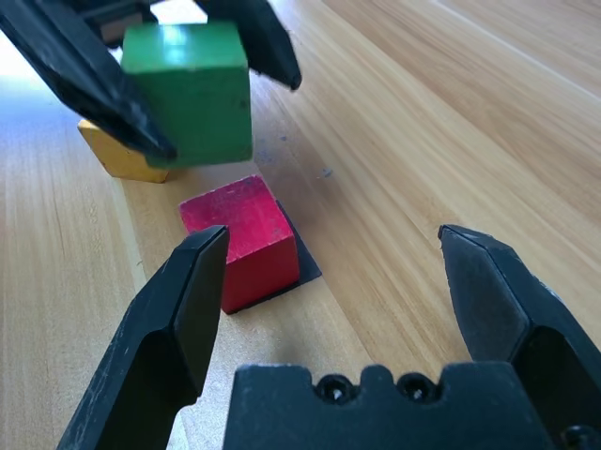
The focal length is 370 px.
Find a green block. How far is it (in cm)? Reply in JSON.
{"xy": [189, 69], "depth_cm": 11.1}
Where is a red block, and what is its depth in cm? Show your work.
Position in the image: (261, 266)
Edges: (220, 187), (268, 294)
Span in pixels = √((268 - 220)² + (294 - 187)²) = 117 px
True span ≈ 5.4 cm
Depth = focal length · true span / span in pixels = 370 · 5.4 / 117 = 17.1 cm
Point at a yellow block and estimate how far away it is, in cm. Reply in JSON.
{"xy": [122, 161], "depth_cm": 22.1}
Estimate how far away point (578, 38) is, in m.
0.284
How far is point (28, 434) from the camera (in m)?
0.146
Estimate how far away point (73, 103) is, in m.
0.109
